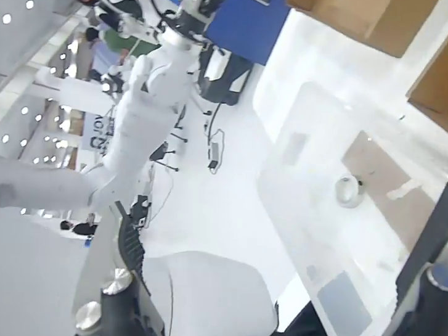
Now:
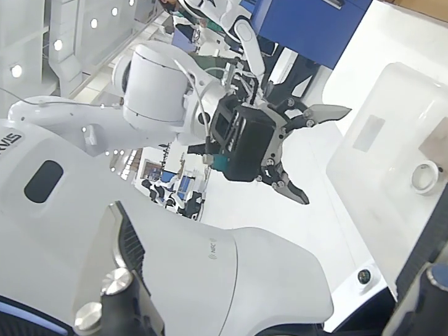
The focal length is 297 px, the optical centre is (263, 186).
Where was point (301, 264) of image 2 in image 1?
[241, 282]
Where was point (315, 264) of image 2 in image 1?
[256, 277]
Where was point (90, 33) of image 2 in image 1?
[3, 30]
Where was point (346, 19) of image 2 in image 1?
[273, 17]
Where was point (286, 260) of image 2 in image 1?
[225, 280]
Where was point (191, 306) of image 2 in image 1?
out of view
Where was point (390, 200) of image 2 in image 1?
[319, 211]
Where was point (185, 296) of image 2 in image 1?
out of view
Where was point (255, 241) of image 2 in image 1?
[192, 266]
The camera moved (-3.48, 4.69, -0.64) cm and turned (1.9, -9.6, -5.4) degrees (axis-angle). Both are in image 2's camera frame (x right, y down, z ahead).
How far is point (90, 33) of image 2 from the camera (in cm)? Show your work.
Same point in image 1: (3, 30)
Lens distortion: too large to triangulate
Depth ≈ 563.3 cm
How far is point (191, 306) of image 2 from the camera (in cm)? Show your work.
Same point in image 1: out of view, so can't triangulate
Depth ≈ 40.0 cm
